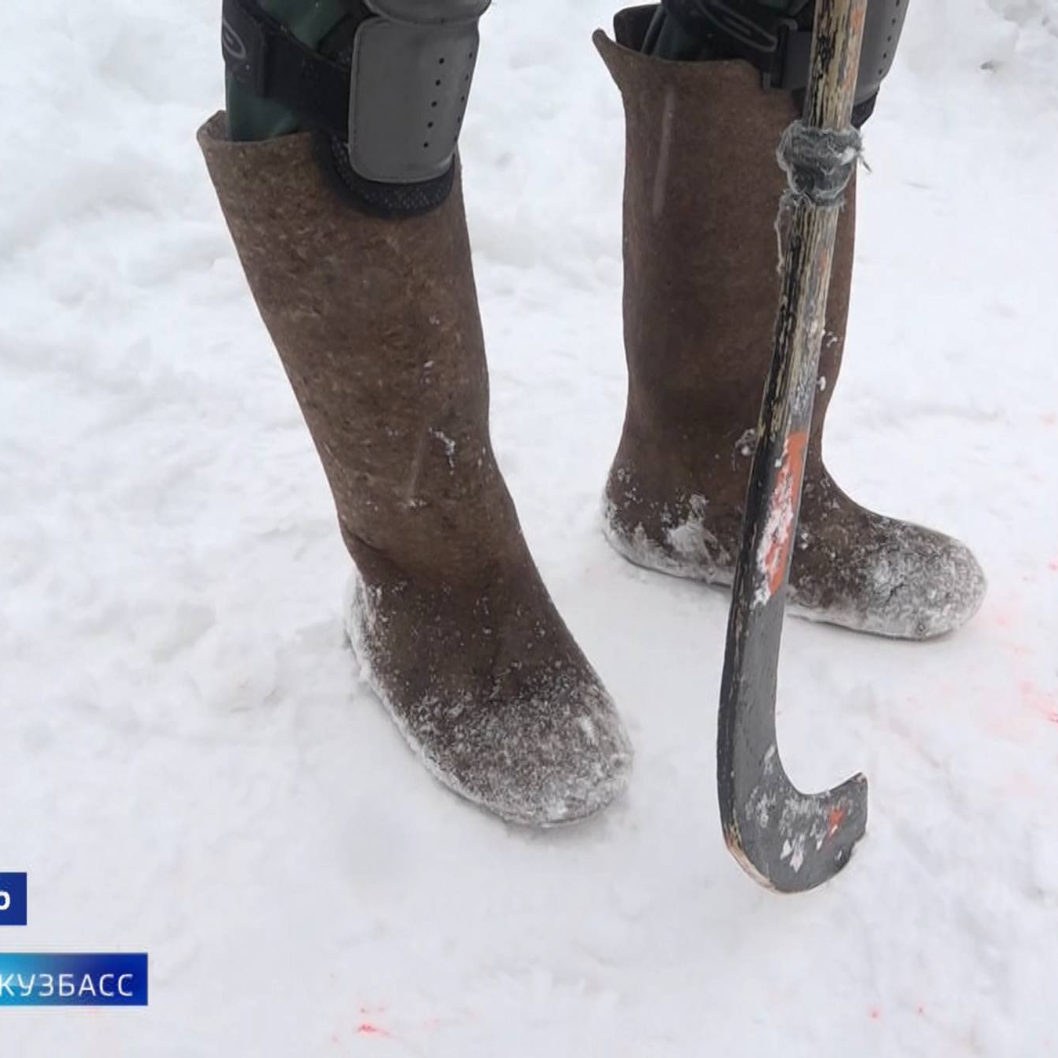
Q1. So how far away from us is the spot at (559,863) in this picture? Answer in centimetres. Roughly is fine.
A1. Approx. 101 cm

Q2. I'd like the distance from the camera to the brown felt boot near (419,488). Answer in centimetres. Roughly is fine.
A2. Approx. 99 cm

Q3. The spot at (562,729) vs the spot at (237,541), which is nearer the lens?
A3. The spot at (562,729)

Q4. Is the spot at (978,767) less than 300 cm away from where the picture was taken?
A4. Yes

